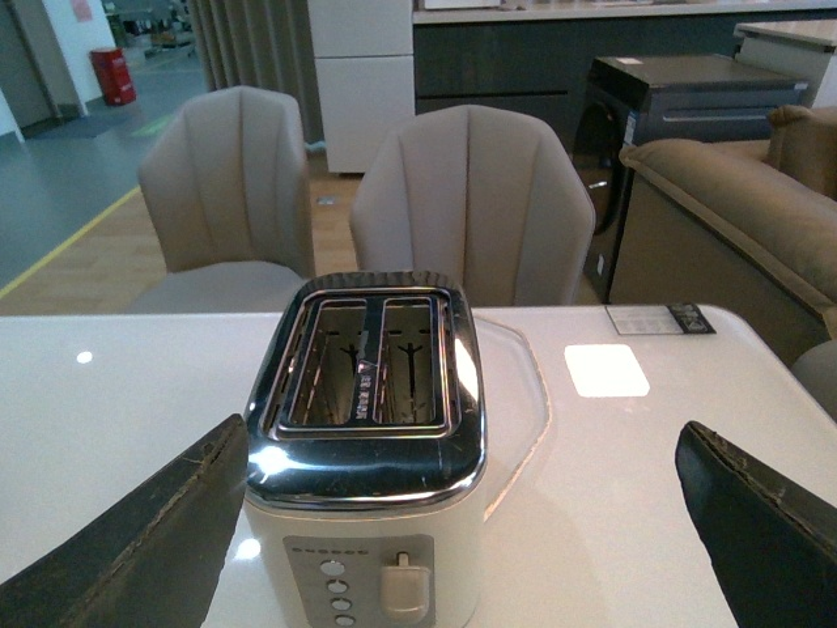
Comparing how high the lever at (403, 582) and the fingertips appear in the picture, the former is lower.
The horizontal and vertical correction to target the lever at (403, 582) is 0.7 inches to the left and 8.0 inches down.
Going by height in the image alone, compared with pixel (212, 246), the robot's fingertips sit lower.
